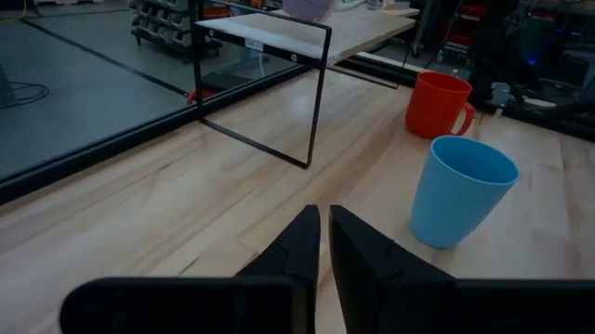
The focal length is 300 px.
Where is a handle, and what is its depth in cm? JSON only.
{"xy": [469, 110], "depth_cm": 44.7}
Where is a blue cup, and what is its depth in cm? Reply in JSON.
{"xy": [456, 198], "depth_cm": 26.4}
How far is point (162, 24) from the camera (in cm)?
314.4
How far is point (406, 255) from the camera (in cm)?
6.8
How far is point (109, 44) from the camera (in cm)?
320.8
